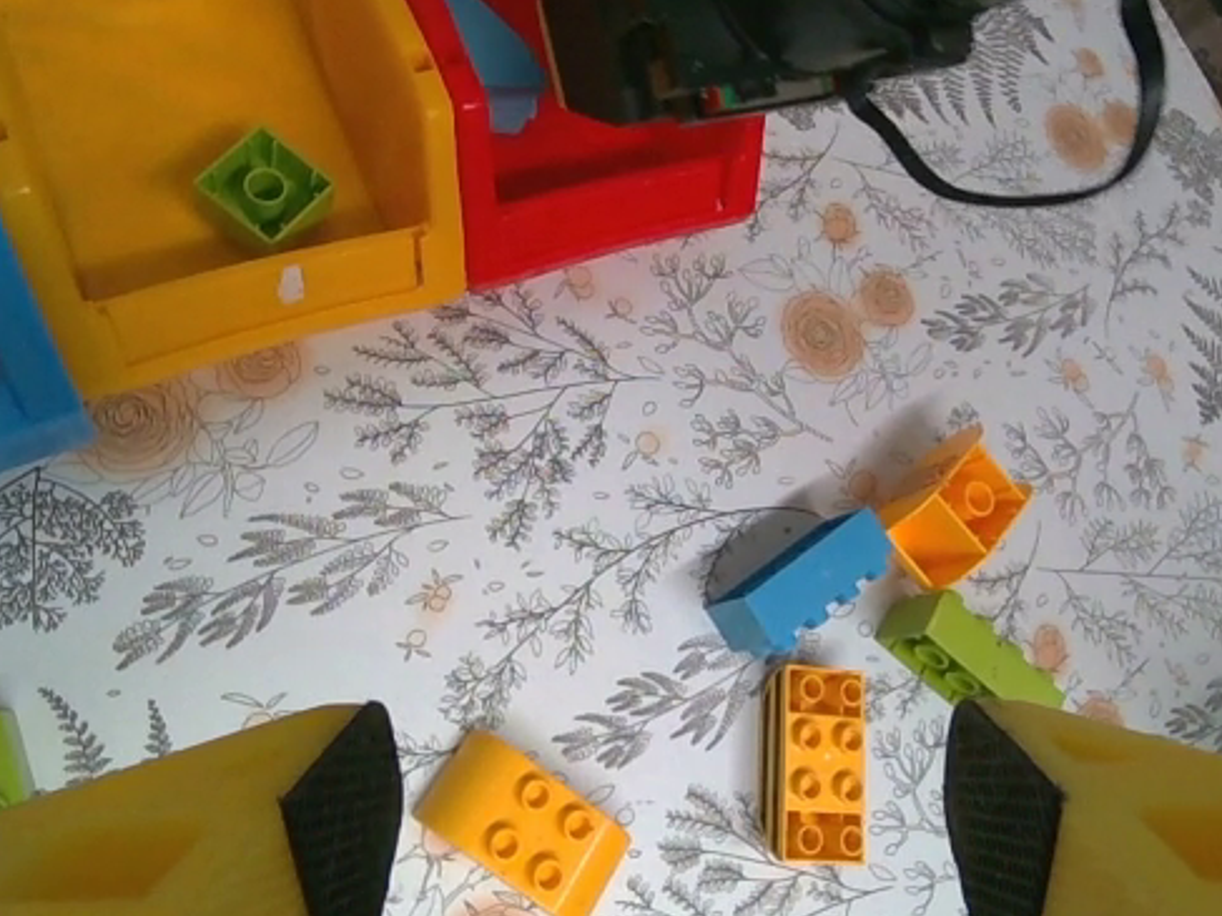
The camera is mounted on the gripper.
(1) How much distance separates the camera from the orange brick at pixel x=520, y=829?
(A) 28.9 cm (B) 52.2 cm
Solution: A
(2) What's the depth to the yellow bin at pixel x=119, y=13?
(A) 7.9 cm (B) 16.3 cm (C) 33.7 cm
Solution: C
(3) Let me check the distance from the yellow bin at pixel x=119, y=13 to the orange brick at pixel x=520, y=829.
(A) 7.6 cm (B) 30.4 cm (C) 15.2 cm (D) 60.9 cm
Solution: B
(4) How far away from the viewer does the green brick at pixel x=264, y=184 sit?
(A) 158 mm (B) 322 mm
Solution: B
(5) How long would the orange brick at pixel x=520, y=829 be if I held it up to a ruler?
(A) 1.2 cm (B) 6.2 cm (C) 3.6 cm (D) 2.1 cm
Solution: B
